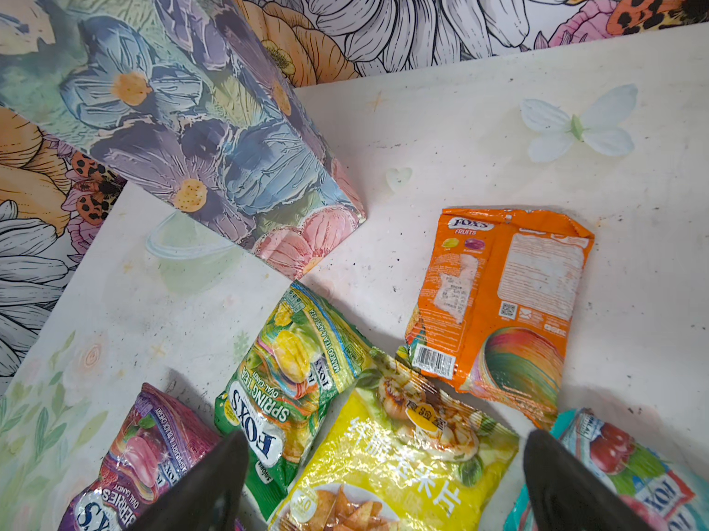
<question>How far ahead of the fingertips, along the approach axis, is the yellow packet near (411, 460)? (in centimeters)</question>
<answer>7.9 cm</answer>
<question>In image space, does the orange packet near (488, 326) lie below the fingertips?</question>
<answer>no</answer>
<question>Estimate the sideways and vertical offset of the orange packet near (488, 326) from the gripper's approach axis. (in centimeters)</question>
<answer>7.6 cm right, 5.6 cm down</answer>
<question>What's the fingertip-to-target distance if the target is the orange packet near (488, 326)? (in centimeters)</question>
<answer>16.2 cm</answer>
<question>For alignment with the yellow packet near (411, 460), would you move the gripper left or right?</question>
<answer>right</answer>
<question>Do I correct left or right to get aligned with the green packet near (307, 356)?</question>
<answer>left</answer>
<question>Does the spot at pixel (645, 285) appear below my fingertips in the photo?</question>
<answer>no</answer>
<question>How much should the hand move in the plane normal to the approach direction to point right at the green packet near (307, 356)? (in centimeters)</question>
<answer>7.5 cm left, 10.7 cm down</answer>
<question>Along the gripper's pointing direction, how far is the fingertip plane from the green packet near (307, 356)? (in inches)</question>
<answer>6.1 in</answer>
